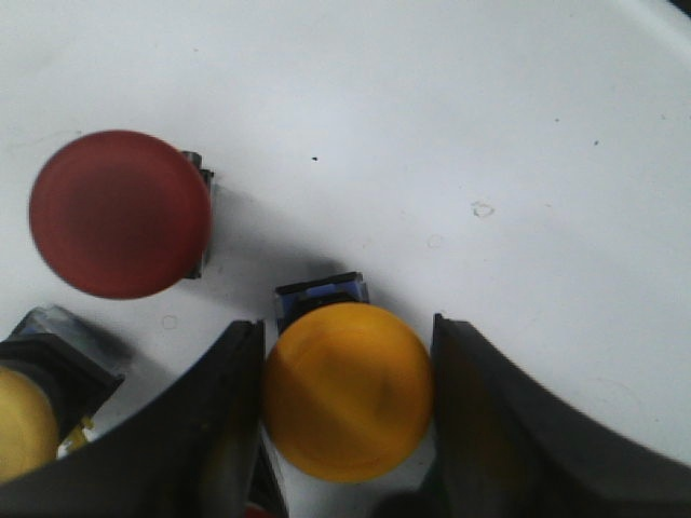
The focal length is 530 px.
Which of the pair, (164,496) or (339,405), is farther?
(339,405)

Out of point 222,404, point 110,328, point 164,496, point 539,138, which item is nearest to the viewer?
point 164,496

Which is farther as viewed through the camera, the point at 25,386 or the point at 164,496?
the point at 25,386

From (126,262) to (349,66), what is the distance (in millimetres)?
119

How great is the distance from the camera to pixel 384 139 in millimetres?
203

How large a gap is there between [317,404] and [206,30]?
14.1 centimetres

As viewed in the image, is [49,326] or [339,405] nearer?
[339,405]

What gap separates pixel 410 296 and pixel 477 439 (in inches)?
4.52

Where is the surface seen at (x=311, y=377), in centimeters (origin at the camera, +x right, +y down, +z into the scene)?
(-0.7, 3.0, 11.4)

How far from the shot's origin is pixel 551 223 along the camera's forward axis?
216 millimetres

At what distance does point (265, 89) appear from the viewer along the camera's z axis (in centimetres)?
19.5

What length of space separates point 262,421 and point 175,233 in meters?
0.046

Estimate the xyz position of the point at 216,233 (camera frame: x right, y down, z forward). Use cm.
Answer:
(-4.8, 0.0, 19.4)

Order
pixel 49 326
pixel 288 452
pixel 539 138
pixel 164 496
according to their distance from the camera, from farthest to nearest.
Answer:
pixel 539 138
pixel 49 326
pixel 288 452
pixel 164 496

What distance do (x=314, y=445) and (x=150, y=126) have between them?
12.9 centimetres

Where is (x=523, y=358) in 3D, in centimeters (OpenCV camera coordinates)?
(7.1, 5.0, 21.5)

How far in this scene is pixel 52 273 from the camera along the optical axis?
0.604 feet

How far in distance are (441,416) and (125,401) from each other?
0.411ft

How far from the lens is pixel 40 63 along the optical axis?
0.181 metres

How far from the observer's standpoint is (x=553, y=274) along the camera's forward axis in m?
0.216

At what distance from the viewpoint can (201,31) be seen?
190 mm

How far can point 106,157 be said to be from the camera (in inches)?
4.53

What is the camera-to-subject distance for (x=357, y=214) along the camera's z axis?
203 millimetres
